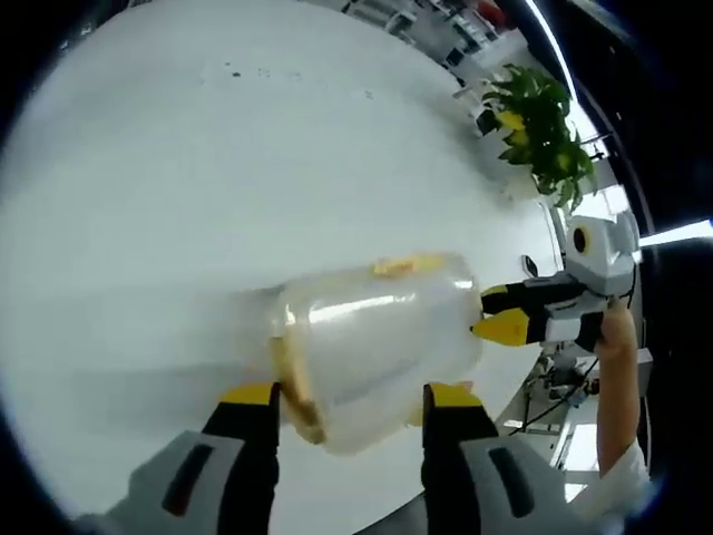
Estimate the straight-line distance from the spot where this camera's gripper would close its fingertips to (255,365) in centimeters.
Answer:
8.0

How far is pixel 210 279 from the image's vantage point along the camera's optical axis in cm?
15.2

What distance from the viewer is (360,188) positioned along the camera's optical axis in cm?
24.4

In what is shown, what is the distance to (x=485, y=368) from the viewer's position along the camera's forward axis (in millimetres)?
320

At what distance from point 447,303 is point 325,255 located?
11.1cm

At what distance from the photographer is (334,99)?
255 mm

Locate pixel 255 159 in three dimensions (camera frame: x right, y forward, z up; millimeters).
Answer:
(-89, 186, 108)

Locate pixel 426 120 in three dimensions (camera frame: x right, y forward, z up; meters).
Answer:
(0.147, 0.376, 0.309)

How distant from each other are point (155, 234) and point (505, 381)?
56.7cm

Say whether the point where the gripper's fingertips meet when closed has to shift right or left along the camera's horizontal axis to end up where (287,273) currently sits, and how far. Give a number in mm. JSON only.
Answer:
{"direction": "left", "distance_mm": 50}

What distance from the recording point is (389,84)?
0.346m

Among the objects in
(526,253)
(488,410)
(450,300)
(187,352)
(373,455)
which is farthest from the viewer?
(526,253)

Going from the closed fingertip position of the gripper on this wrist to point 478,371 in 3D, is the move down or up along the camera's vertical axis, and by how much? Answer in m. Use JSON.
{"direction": "down", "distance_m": 0.099}

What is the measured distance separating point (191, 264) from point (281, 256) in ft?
0.245

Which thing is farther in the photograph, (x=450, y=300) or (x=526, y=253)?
(x=526, y=253)

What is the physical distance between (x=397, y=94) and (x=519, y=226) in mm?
506

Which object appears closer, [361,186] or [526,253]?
[361,186]

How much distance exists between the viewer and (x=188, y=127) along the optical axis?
0.151 m

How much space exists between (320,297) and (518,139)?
511 mm

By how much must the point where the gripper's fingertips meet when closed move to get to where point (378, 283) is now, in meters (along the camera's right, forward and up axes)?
(0.018, 0.014, 0.046)

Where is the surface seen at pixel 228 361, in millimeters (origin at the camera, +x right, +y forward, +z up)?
(-91, 149, -63)

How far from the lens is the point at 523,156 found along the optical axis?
360 millimetres

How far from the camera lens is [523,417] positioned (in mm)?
2070

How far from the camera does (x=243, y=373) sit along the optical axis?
152 millimetres

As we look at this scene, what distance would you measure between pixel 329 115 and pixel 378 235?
0.168 metres

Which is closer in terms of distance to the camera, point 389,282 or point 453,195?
point 389,282

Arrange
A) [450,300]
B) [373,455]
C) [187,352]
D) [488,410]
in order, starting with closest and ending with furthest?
[187,352] < [450,300] < [373,455] < [488,410]
